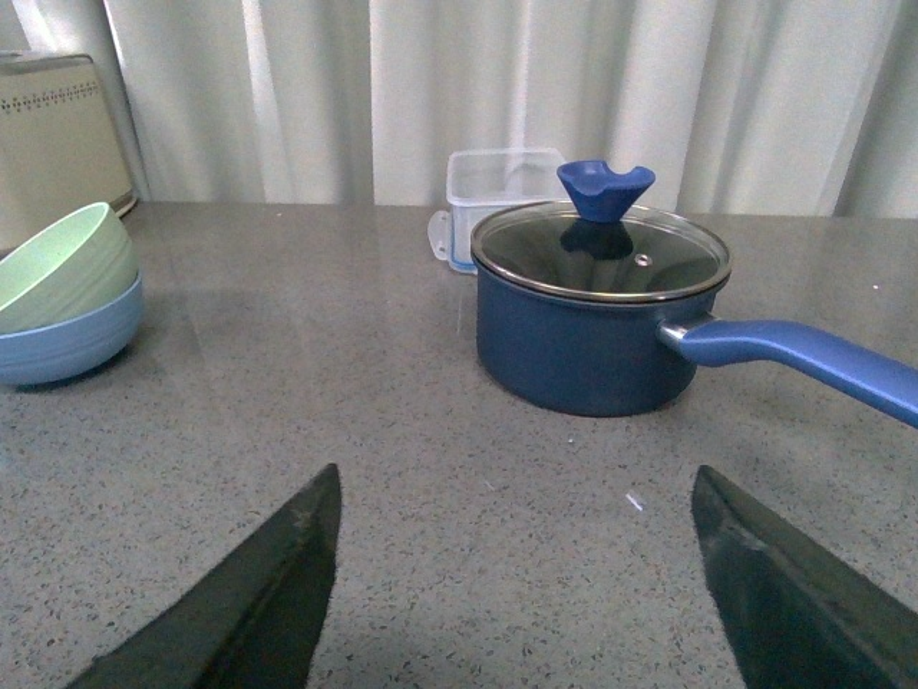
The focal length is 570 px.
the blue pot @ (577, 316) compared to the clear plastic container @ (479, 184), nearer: The blue pot.
